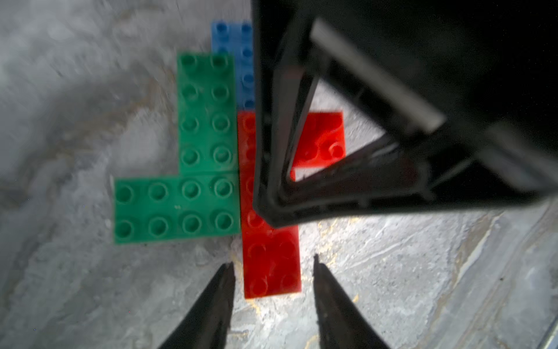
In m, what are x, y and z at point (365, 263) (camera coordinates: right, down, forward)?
(0.071, 0.072, 0.153)

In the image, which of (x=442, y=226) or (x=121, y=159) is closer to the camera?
(x=121, y=159)

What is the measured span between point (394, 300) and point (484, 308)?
8.2cm

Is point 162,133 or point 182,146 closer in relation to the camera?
point 182,146

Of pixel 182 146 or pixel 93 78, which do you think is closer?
pixel 182 146

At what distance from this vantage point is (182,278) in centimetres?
13.5

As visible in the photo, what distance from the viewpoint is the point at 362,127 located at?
15.9cm

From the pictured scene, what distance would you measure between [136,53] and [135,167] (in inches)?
3.05

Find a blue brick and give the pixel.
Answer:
(238, 60)

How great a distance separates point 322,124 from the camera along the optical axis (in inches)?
4.53

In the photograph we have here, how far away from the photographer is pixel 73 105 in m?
0.133

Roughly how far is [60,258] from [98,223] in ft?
0.097

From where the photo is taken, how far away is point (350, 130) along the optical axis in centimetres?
15.7

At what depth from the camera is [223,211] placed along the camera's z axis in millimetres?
105

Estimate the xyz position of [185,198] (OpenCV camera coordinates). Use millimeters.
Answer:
(-47, 16, 103)

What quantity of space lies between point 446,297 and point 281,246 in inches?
6.29

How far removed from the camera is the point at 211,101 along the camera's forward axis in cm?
10.7

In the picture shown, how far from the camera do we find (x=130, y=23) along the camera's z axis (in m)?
0.141
